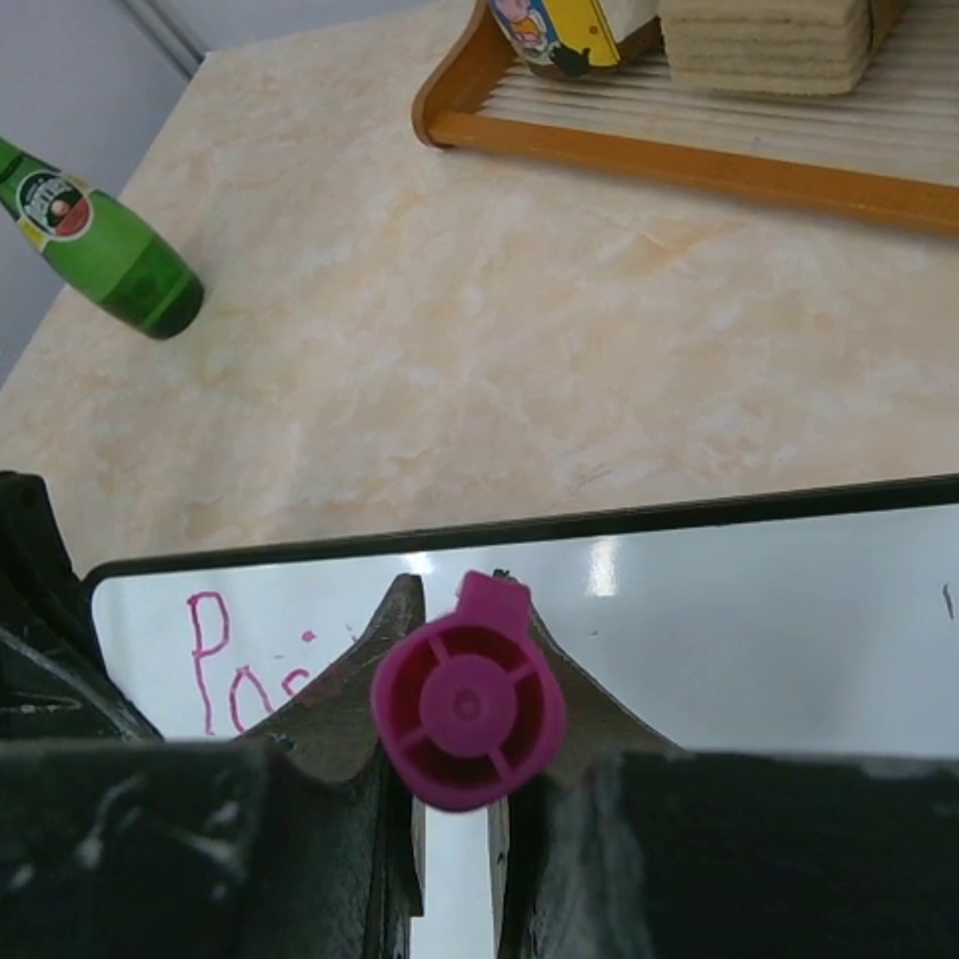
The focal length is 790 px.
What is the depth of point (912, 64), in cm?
38.7
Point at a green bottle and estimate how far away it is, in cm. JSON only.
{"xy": [96, 244], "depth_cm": 51.4}
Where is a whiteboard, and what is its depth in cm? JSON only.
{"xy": [900, 630], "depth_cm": 16.8}
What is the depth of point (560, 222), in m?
0.46
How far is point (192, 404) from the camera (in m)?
0.54
